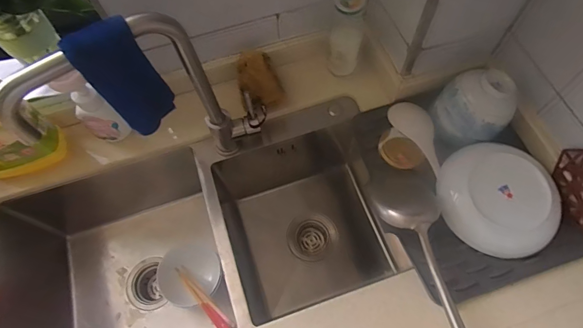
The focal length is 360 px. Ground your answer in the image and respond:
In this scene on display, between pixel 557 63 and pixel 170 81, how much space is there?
664 mm

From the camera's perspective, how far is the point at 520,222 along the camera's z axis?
570 millimetres

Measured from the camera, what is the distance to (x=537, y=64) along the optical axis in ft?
1.95

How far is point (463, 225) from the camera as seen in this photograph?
581 millimetres

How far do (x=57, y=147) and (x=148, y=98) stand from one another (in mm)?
323

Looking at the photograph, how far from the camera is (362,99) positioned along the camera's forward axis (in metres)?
0.73

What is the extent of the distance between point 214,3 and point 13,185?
0.50m

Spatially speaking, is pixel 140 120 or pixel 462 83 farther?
pixel 462 83

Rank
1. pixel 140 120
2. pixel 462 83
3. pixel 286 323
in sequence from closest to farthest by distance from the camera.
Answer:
pixel 140 120 < pixel 286 323 < pixel 462 83

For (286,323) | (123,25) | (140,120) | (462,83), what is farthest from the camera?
(462,83)

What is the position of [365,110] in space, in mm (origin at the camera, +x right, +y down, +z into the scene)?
(146, -105, 717)

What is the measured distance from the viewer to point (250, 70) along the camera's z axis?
0.66m

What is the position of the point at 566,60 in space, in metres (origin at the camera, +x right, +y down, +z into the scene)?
(0.409, -0.154, 0.542)

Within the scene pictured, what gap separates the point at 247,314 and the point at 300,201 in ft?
2.47

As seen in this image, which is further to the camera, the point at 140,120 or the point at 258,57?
the point at 258,57

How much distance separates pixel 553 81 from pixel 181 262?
2.419ft

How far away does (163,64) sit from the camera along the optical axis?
681 millimetres

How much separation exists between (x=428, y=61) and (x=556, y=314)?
446 millimetres

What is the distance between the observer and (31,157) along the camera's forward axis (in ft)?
2.09

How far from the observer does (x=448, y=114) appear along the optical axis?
0.64 metres

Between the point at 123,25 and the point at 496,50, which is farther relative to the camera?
the point at 496,50

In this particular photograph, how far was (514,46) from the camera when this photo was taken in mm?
634

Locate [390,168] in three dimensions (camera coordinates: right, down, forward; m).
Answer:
(0.176, 0.008, 0.650)
